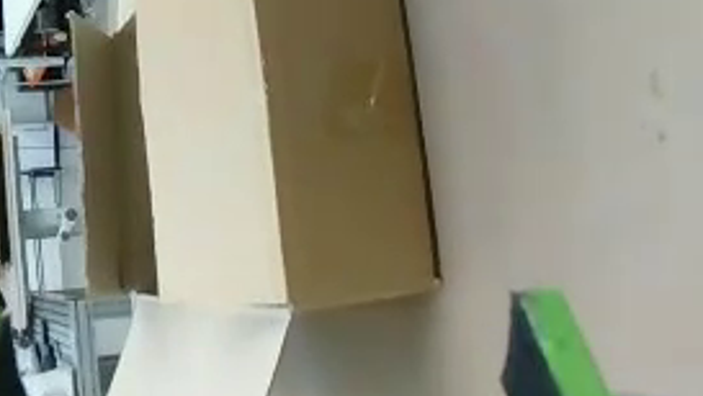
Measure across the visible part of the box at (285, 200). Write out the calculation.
Actual size ≈ 17.6 cm
Opposite edges: (151, 209), (426, 191)
Size in the image = √((426 − 151)² + (209 − 191)²) = 276 px
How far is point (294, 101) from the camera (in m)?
0.525
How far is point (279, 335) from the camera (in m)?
0.509
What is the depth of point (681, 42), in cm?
35.9
